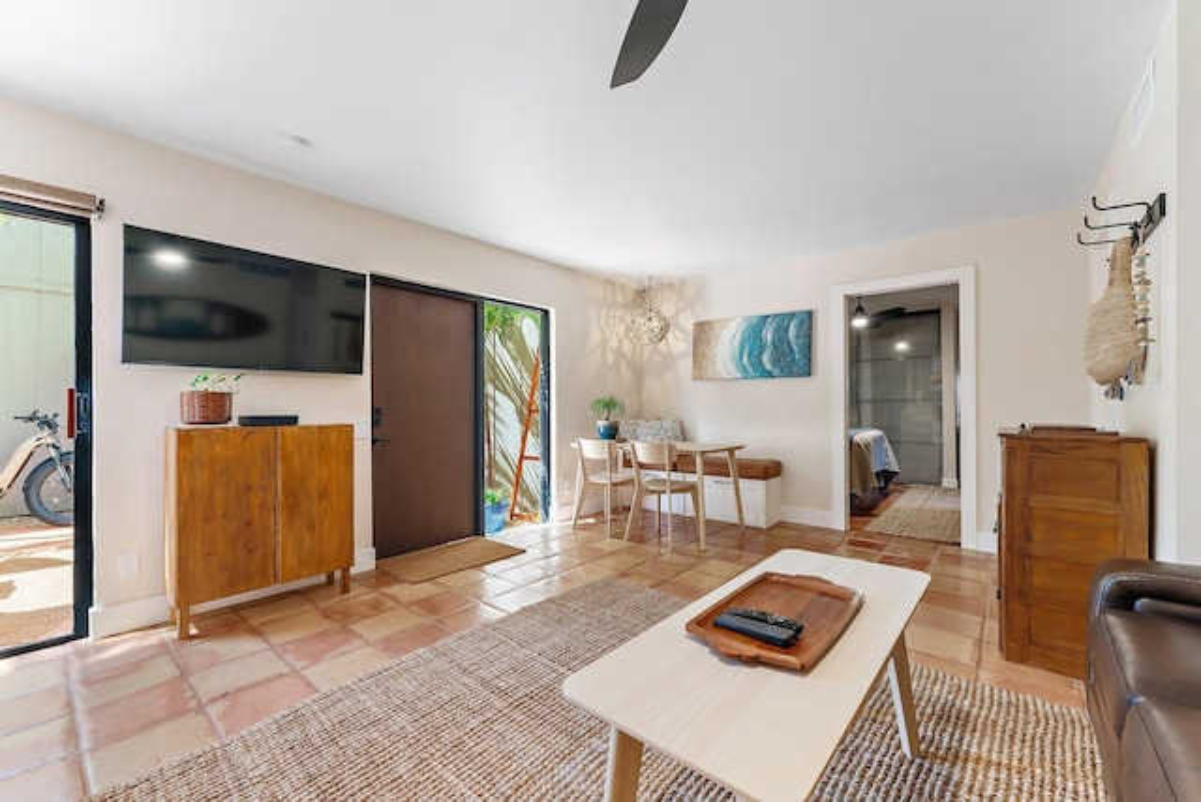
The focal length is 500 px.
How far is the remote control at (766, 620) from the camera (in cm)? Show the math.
Edge pixels: (731, 609), (804, 627)
Physical size across the line of sight ~ 18.6 cm
Size in the image = sqrt((804 - 731)**2 + (627 - 609)**2) = 75 px
Distance = focal length * physical size / size in the image = 500 * 18.6 / 75 = 124.0 cm
